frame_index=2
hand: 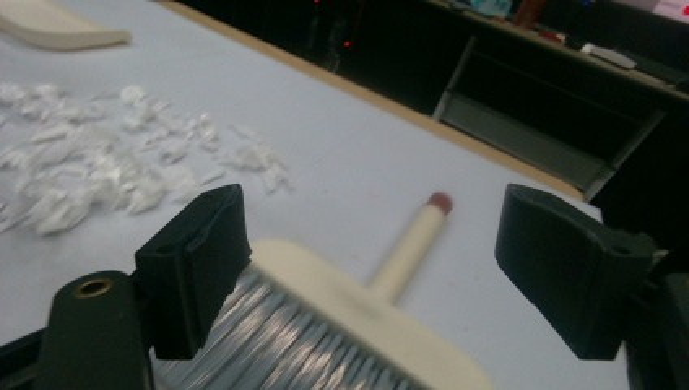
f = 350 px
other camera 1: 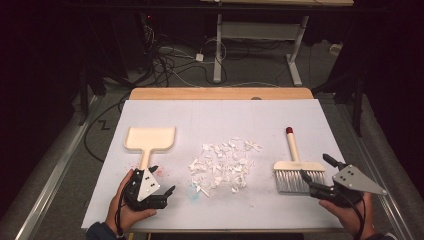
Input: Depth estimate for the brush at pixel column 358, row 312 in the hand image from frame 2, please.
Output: Approximately 7.4 inches
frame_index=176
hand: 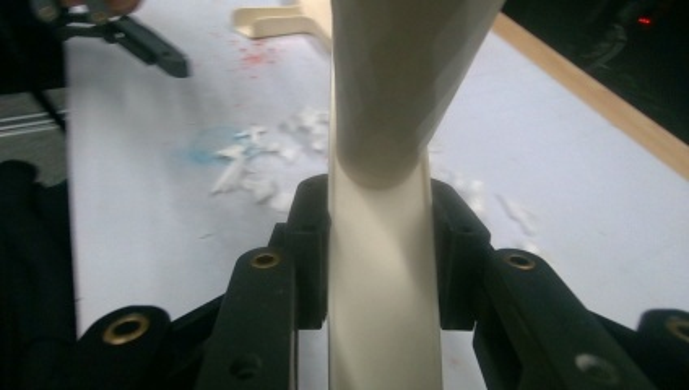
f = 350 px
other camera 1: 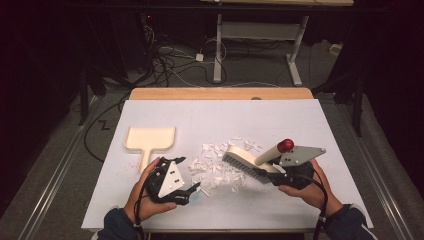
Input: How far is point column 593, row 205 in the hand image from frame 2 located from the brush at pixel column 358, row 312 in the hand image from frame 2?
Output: Approximately 64.4 inches
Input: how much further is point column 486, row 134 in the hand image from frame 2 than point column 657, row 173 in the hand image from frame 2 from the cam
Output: Approximately 11.9 inches
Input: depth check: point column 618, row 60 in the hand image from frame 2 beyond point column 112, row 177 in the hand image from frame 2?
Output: Yes
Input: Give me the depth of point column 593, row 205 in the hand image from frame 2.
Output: Approximately 57.2 inches
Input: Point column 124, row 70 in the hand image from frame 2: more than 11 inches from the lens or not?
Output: Yes
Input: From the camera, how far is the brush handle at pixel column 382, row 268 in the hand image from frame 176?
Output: Approximately 3.3 inches
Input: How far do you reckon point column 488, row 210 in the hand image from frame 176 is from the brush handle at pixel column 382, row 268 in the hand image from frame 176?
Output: Approximately 8.7 inches
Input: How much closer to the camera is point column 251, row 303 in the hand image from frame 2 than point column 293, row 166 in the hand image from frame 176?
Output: 3.7 inches
